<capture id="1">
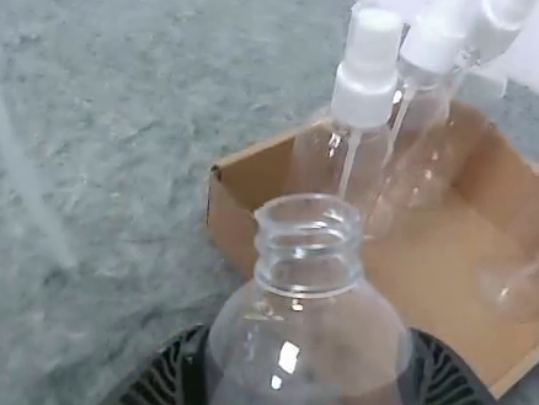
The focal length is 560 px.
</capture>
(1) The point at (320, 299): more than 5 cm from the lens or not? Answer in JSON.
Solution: {"estimate": true}
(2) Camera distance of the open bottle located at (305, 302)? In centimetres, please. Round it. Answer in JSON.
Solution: {"estimate_cm": 11}
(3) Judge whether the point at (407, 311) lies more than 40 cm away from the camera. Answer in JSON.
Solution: {"estimate": false}
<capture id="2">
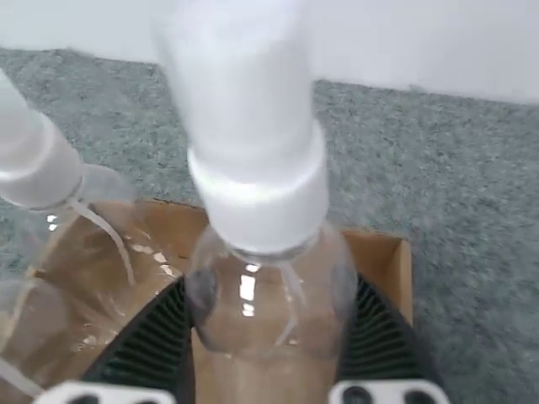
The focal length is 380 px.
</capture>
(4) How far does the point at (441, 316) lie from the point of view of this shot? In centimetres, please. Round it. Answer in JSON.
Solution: {"estimate_cm": 27}
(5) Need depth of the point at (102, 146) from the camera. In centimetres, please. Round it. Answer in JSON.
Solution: {"estimate_cm": 39}
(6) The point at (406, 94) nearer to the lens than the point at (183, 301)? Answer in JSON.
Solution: {"estimate": false}
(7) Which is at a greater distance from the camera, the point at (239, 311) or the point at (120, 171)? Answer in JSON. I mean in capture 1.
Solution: {"estimate": "point at (120, 171)"}
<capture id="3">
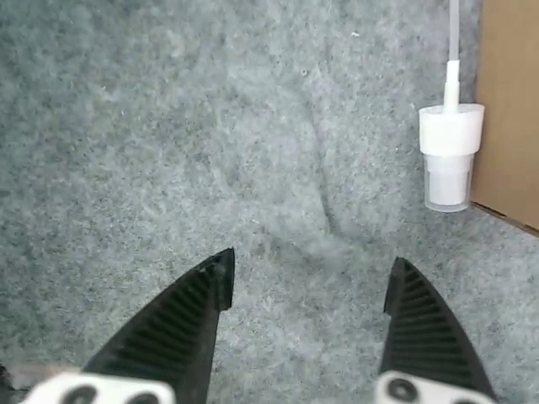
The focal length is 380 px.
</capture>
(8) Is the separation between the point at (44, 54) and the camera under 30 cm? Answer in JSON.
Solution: {"estimate": true}
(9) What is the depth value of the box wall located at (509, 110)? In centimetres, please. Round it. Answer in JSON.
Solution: {"estimate_cm": 13}
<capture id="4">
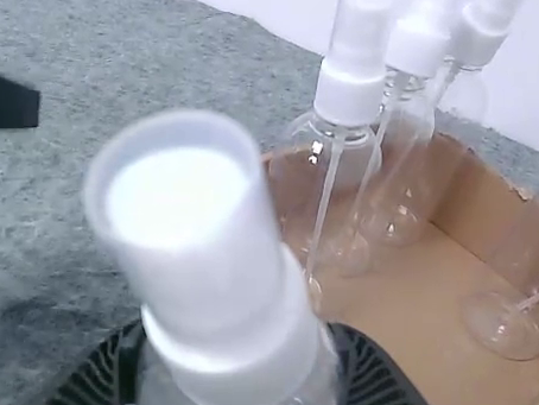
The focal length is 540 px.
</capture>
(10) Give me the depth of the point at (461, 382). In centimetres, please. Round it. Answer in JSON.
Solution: {"estimate_cm": 22}
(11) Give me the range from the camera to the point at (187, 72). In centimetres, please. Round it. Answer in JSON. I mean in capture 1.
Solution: {"estimate_cm": 35}
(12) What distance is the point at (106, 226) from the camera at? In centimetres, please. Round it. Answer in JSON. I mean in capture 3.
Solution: {"estimate_cm": 17}
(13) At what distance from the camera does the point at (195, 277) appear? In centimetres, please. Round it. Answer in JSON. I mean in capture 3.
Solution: {"estimate_cm": 12}
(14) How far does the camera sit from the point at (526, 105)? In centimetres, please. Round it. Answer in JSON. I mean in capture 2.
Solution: {"estimate_cm": 35}
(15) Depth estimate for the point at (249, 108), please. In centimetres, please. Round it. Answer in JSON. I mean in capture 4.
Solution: {"estimate_cm": 34}
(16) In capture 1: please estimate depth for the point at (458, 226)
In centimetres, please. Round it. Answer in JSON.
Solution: {"estimate_cm": 29}
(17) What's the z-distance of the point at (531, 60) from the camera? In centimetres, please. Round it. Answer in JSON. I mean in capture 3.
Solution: {"estimate_cm": 12}
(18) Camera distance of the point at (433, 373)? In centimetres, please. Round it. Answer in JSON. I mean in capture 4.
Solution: {"estimate_cm": 22}
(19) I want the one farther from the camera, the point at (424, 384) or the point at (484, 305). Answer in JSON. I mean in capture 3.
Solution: {"estimate": "point at (484, 305)"}
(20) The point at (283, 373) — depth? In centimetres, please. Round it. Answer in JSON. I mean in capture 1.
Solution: {"estimate_cm": 11}
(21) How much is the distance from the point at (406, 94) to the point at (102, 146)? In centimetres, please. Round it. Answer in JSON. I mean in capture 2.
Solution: {"estimate_cm": 30}
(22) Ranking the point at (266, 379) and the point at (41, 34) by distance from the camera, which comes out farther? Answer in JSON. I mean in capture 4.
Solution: {"estimate": "point at (41, 34)"}
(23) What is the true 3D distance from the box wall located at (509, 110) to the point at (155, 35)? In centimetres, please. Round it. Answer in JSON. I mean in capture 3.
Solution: {"estimate_cm": 13}
